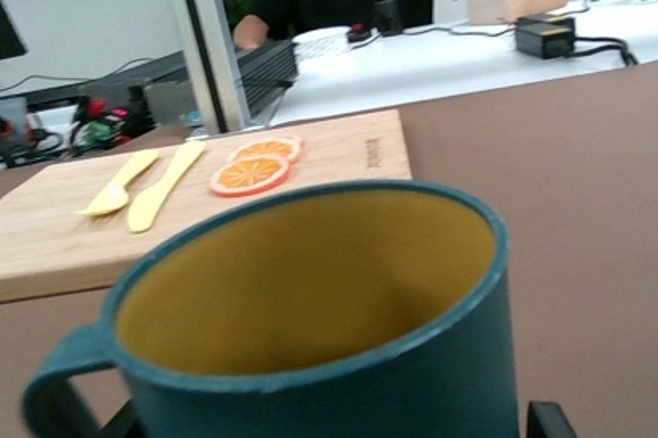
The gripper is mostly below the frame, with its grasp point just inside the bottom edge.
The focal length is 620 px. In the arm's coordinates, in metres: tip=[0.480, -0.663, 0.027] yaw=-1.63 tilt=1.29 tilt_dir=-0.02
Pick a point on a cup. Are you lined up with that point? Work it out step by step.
Cup: pixel (308, 346)
Where the gripper would land if it went straight down: (344, 436)
Gap right in the picture ≈ -0.004 m
Gap up in the picture ≈ 0.002 m
Picture right, in the arm's axes = (cos(yaw), sin(yaw)) = (cos(-1.63), sin(-1.63)) = (-0.059, -0.998)
Picture up, in the arm's axes = (-sin(yaw), cos(yaw)) = (0.998, -0.059)
Move = gap right · picture right + gap up · picture up = -0.004 · (-0.059, -0.998) + 0.002 · (0.998, -0.059) = (0.002, 0.004) m
Target = tip + move = (0.480, -0.663) + (0.002, 0.004) = (0.482, -0.659) m
Length of the move = √(0.002² + 0.004²) = 0.004 m
Lined up (within 0.02 m)? 0.004 < 0.02, so yes
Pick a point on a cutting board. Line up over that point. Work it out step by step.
Cutting board: pixel (29, 247)
Where the gripper would land if it went straight down: (344, 436)
Gap right in the picture ≈ -0.213 m
Gap up in the picture ≈ 0.216 m
Picture right, in the arm's axes = (cos(yaw), sin(yaw)) = (cos(-1.63), sin(-1.63)) = (-0.059, -0.998)
Picture up, in the arm's axes = (-sin(yaw), cos(yaw)) = (0.998, -0.059)
Move = gap right · picture right + gap up · picture up = -0.213 · (-0.059, -0.998) + 0.216 · (0.998, -0.059) = (0.228, 0.200) m
Target = tip + move = (0.480, -0.663) + (0.228, 0.200) = (0.708, -0.463) m
Length of the move = √(0.228² + 0.200²) = 0.303 m
Lined up before the move (within 0.02 m)? 0.303 ≥ 0.02, so no
